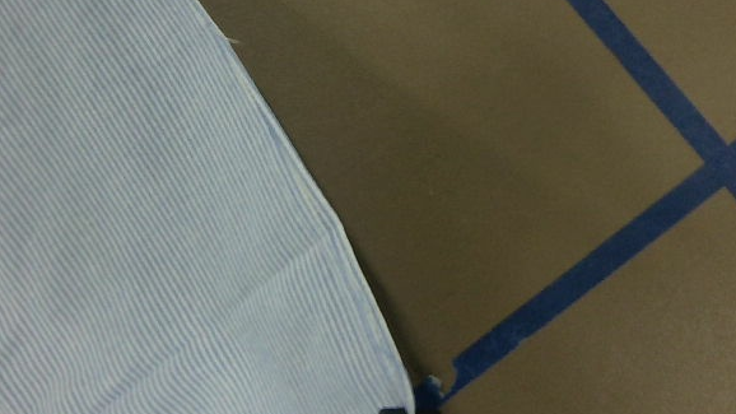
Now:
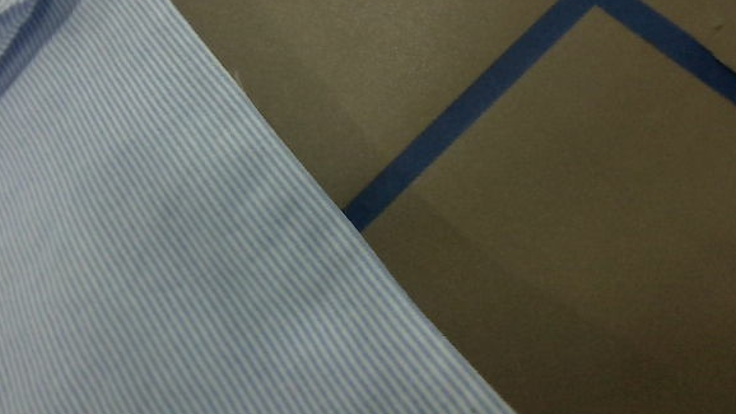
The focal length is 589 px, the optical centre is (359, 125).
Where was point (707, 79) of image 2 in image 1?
out of view
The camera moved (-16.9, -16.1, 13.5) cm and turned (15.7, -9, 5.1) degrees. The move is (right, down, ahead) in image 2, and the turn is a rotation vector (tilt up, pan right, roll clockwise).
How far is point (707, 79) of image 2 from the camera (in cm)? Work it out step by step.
In image 1: out of view, so can't triangulate
Estimated depth ~ 17.8 cm
